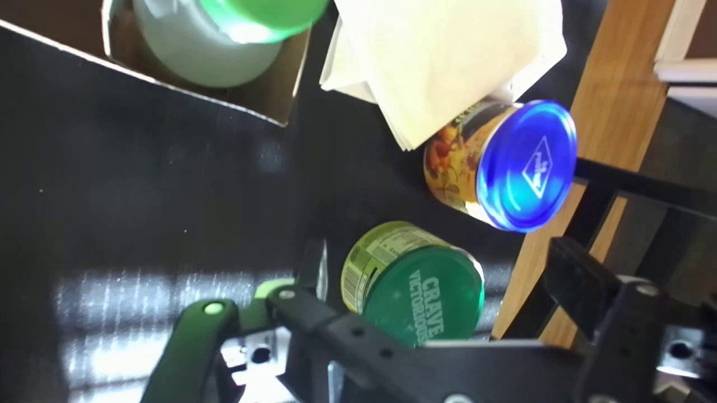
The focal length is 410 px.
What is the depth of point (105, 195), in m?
0.221
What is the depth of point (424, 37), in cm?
26.7
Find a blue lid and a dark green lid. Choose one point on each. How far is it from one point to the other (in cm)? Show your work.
Blue lid: pixel (528, 165), depth ≈ 26.8 cm
Dark green lid: pixel (424, 296), depth ≈ 25.8 cm
Difference in the image plane ≈ 10.8 cm
Depth difference = 26.8 − 25.8 = 1.0 cm
Straight-line distance = √(difference in the image plane² + depth difference²) = √(10.8² + 1.0²) = 10.8 cm
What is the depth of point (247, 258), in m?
0.268
